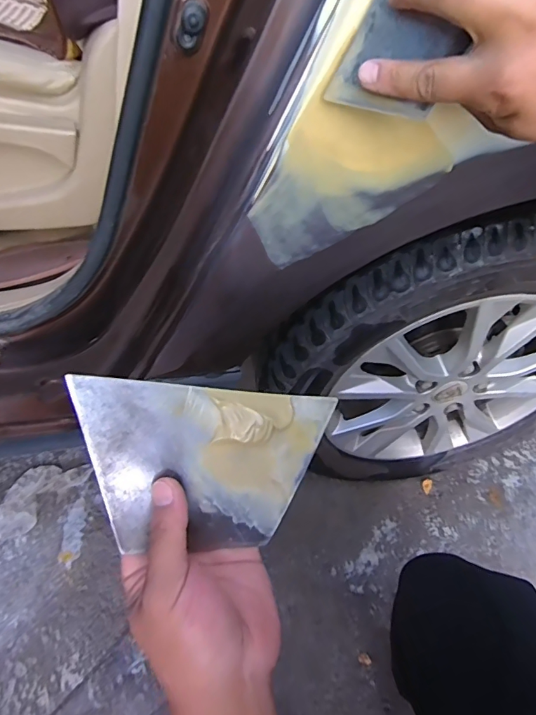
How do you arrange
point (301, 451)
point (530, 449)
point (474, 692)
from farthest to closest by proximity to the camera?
point (530, 449)
point (474, 692)
point (301, 451)

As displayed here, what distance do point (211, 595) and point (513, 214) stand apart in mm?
524

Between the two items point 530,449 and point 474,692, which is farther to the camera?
point 530,449

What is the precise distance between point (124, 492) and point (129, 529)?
0.026m

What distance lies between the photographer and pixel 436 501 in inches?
37.03

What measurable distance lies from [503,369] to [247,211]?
570 mm

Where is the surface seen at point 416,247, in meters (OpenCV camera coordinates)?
(0.174, -0.129, 0.528)

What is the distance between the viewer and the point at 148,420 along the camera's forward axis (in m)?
0.281

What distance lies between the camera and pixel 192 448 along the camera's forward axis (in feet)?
0.959

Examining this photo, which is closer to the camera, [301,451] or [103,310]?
[301,451]

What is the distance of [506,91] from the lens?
24.8 centimetres

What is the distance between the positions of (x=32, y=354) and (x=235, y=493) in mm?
419

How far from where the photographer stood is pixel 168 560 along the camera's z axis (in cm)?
25.4

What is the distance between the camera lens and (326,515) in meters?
0.903

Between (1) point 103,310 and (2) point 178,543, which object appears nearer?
(2) point 178,543

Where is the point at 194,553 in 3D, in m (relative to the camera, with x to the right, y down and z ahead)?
(-0.048, 0.128, 0.293)

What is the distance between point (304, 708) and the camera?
0.704m

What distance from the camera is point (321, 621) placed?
783mm

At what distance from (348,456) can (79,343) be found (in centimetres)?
52.1

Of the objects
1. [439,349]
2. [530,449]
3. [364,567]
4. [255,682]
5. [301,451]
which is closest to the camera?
[255,682]

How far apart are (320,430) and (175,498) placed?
0.114 meters

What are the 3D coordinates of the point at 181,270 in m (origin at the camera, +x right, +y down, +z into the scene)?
(-0.090, -0.091, 0.467)

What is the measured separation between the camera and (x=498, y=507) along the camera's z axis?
3.071ft
